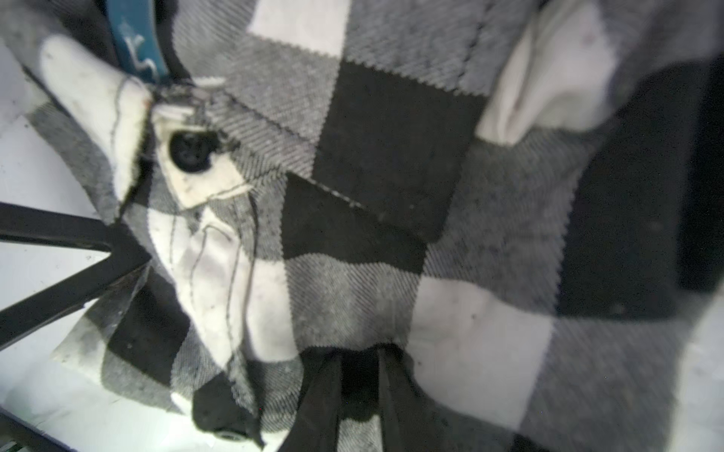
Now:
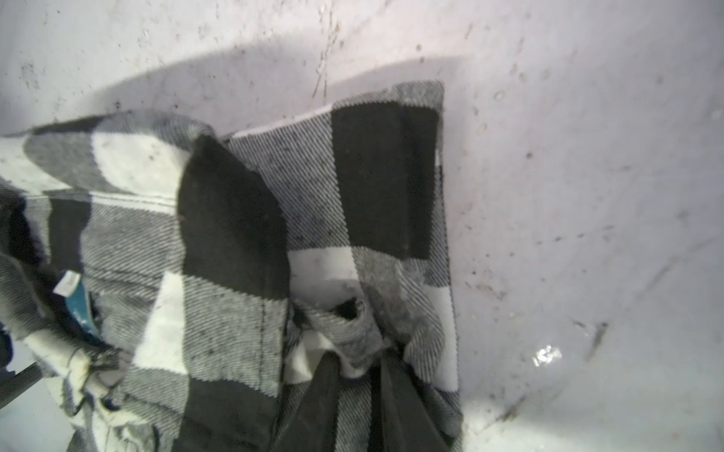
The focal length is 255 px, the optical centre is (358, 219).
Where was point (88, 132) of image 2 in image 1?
out of view
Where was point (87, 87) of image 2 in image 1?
out of view
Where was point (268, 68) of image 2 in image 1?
out of view
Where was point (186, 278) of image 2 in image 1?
out of view
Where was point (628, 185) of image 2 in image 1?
out of view
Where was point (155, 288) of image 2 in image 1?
out of view
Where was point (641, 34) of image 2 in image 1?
out of view
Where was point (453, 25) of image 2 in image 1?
out of view
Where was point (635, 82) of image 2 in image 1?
out of view
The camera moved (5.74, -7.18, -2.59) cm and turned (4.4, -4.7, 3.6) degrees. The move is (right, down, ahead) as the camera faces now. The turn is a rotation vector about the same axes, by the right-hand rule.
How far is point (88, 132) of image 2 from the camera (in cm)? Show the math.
Match in image 1: out of view, so can't triangulate
Estimated depth ≈ 7.3 cm
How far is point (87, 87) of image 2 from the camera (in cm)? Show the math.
Match in image 1: out of view, so can't triangulate
Estimated depth ≈ 15.0 cm
